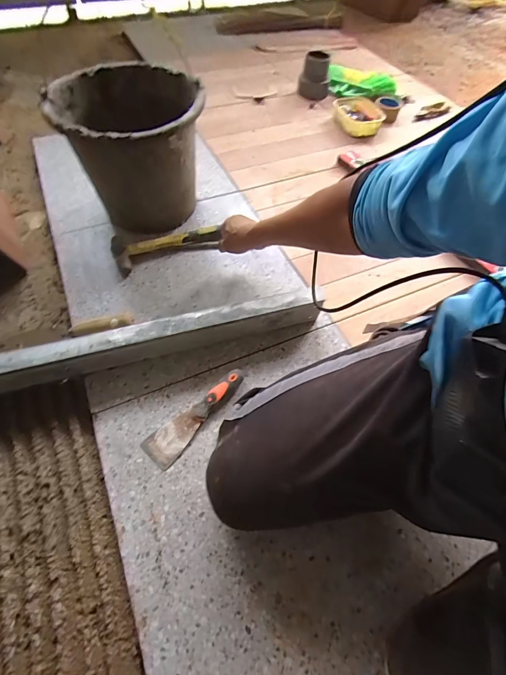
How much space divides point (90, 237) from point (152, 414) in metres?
0.50

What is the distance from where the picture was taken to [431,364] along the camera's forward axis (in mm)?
346

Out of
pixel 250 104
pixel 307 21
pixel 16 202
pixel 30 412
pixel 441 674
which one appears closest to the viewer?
pixel 441 674

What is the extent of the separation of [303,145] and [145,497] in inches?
44.11

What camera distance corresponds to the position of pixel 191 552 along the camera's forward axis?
0.48 meters

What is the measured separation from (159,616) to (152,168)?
76.1 centimetres

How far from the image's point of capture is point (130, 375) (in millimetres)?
630

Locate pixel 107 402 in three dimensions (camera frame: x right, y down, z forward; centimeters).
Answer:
(-26.2, 11.7, 60.5)

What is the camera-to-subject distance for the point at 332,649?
432 mm

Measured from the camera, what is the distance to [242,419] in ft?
1.56

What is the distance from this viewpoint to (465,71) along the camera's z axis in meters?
1.55

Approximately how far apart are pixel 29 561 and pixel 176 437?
0.26 meters

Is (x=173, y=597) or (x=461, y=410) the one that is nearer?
(x=461, y=410)

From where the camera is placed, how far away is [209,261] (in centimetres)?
80.2

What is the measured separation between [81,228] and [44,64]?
1.46 meters

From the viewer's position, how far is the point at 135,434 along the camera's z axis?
57.6 cm

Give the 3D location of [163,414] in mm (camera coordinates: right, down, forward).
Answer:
(-159, 137, 596)

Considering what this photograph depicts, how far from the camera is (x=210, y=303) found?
73.8cm

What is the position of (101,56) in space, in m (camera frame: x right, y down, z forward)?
(-0.729, -1.354, 1.619)

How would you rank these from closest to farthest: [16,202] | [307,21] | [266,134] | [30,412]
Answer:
[30,412]
[16,202]
[266,134]
[307,21]

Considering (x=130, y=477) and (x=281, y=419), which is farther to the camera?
(x=130, y=477)

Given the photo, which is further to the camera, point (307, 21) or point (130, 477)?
point (307, 21)

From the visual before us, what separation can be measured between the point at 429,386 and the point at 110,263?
2.347 ft
